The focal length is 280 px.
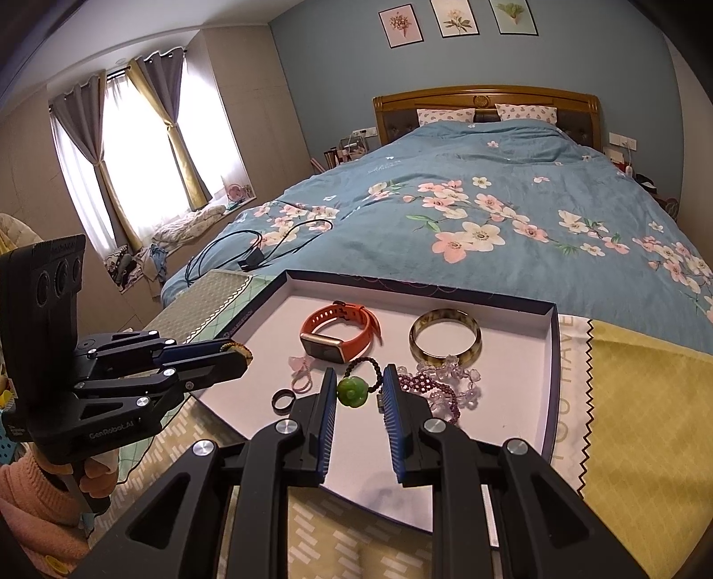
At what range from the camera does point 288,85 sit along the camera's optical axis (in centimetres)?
212.0

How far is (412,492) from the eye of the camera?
141mm

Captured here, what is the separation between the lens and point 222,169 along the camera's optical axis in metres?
2.232

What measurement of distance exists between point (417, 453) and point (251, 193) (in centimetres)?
267.1

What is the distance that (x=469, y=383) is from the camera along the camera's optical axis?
0.191m

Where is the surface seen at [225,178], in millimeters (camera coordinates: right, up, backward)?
(-1324, 1300, -2292)

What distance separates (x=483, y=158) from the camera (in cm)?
97.2

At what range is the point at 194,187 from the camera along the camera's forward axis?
2018 millimetres

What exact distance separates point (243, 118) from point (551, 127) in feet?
8.098

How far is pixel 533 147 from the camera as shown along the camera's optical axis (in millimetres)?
1079

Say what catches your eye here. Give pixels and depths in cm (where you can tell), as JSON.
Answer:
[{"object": "dark bead cord", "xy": [376, 366]}, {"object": "shallow white tray", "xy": [513, 428], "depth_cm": 15.4}, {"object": "mottled bangle", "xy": [445, 336]}, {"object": "orange smartwatch", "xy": [340, 332]}, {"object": "blue floral duvet", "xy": [490, 223], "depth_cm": 49.8}, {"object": "dark ring", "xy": [284, 401]}]

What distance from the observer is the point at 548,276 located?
0.353m

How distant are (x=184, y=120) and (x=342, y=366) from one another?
2815mm

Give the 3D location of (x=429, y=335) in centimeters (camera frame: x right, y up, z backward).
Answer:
(6.4, -2.4, -23.8)

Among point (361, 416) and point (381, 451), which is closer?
point (381, 451)

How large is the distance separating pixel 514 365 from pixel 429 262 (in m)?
0.278

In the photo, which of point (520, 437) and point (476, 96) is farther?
point (476, 96)

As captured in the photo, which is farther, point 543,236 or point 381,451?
point 543,236
